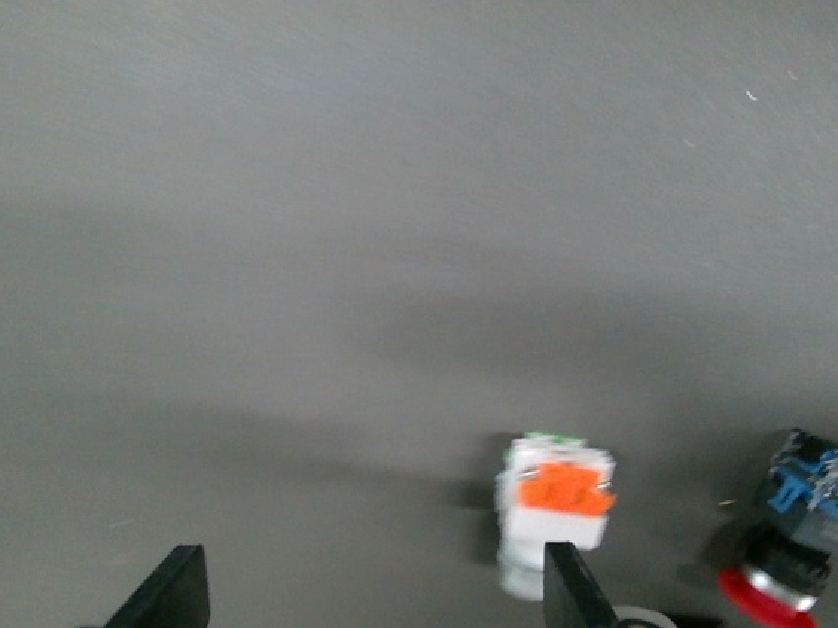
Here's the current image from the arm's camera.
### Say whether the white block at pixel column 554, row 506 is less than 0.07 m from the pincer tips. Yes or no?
No.

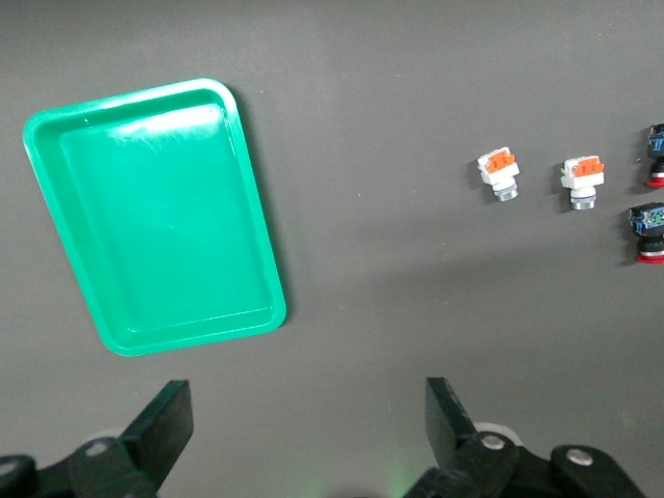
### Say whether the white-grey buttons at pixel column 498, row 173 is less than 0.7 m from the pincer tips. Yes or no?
Yes.

